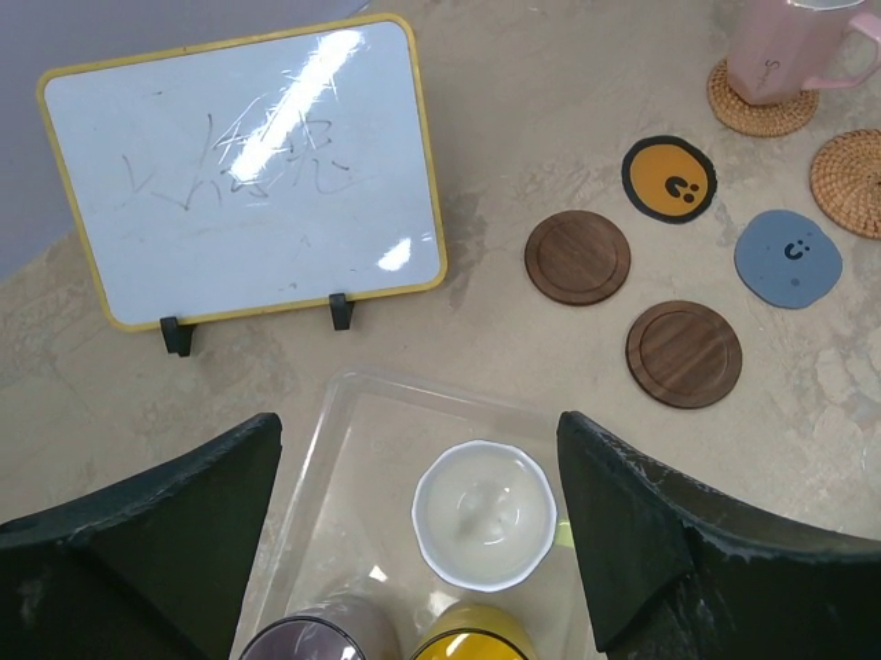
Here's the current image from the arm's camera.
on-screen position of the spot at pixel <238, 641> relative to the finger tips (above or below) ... below
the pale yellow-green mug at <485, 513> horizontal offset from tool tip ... 3.2 cm right
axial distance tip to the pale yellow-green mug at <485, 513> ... 6.0 cm
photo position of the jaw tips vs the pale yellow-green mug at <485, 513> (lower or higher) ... higher
